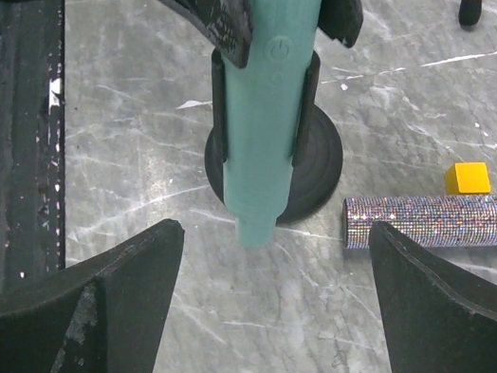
the yellow cube camera distance:
0.320 m
fingers to the black stand near (x=318, y=142) forward along the gripper's axis:
0.165 m
the yellow cube lateral offset from jaws:
right by 0.144 m
